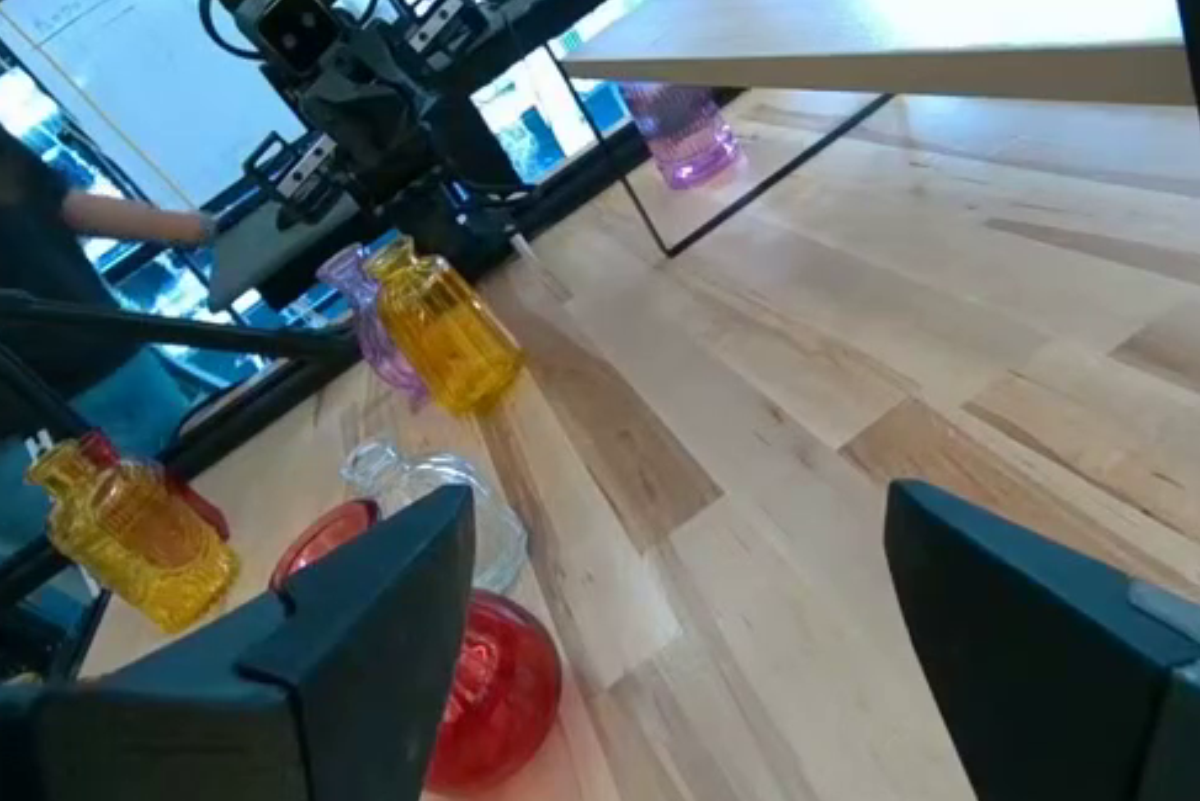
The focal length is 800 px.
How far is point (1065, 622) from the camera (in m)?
0.070
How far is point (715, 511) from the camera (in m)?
0.329
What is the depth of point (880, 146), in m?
0.507
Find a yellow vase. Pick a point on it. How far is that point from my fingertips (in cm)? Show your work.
Where the fingertips would meet: pixel (688, 515), depth: about 10.9 cm
Yellow vase: pixel (454, 341), depth: about 50.5 cm
Ahead = object depth - fingertip depth = 50.5 - 10.9 = 39.6 cm
Right of the fingertips: about -10.9 cm
Down from the fingertips: about -4.2 cm
Straight-line distance = sqrt(ahead^2 + right^2 + down^2) = sqrt(39.6^2 + (-10.9)^2 + (-4.2)^2) = 41.3 cm
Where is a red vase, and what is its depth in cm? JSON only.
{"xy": [503, 698], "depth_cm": 26.6}
